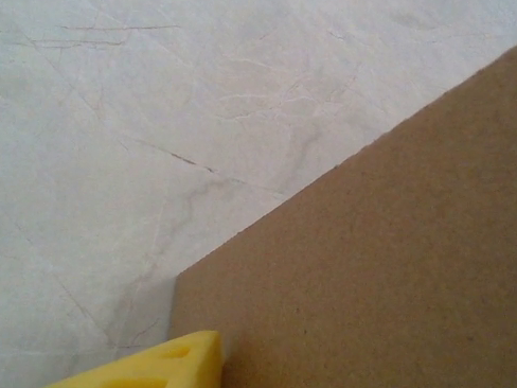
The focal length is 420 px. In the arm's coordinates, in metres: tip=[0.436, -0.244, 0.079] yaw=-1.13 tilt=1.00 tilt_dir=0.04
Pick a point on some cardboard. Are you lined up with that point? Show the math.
Cardboard: pixel (432, 299)
Going straight down, the gripper lands at: (198, 364)
Error right in the image ~ -0.010 m, ignoring height (the point only appears right of the landing spot because of the viewpoint)
Error up in the image ~ 0.002 m
Image right, in the arm's axes = (cos(yaw), sin(yaw)) = (cos(-1.13), sin(-1.13)) = (0.427, -0.904)
Image up, in the arm's axes = (-sin(yaw), cos(yaw)) = (0.904, 0.427)
Move = error right * image right + error up * image up = -0.010 * (0.427, -0.904) + 0.002 * (0.904, 0.427) = (-0.002, 0.010) m
Goal = tip + move = (0.436, -0.244) + (-0.002, 0.010) = (0.434, -0.234) m
Length of the move = sqrt((-0.002)**2 + 0.010**2) = 0.010 m
Lined up (within 0.02 m)? 0.010 < 0.02, so yes
